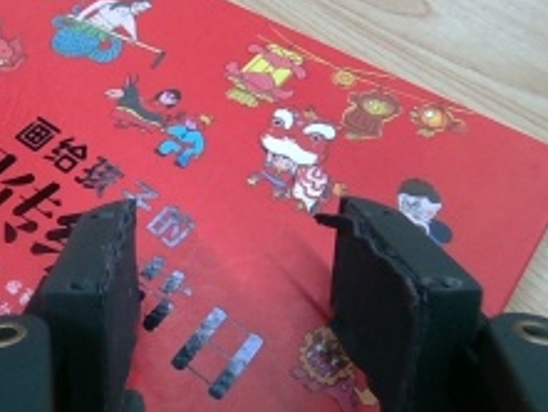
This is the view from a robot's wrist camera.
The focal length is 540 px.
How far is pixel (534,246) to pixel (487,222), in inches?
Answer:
~0.4 inches
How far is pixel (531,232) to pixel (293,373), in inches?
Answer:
~2.4 inches
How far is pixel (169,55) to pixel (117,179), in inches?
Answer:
~1.8 inches
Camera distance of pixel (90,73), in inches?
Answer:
~5.6 inches
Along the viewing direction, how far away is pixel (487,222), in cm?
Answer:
~12.6 centimeters
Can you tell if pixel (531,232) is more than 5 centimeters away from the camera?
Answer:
yep
